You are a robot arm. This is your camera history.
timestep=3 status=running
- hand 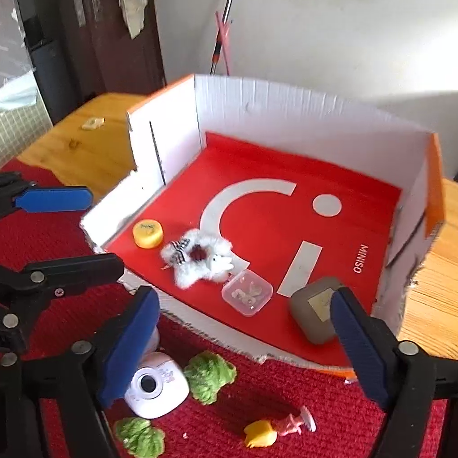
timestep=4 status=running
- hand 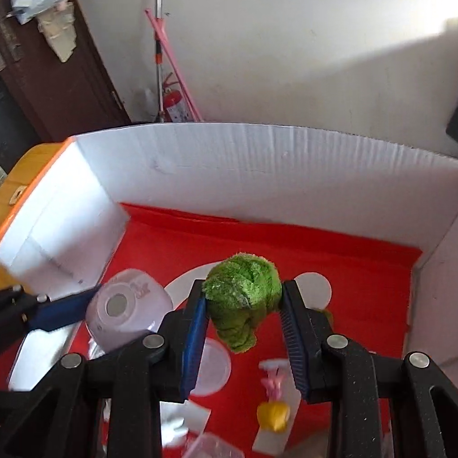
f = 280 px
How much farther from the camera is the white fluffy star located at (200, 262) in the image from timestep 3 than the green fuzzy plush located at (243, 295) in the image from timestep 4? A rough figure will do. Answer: 13 cm.
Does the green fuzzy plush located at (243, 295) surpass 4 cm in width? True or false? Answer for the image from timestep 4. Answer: False.
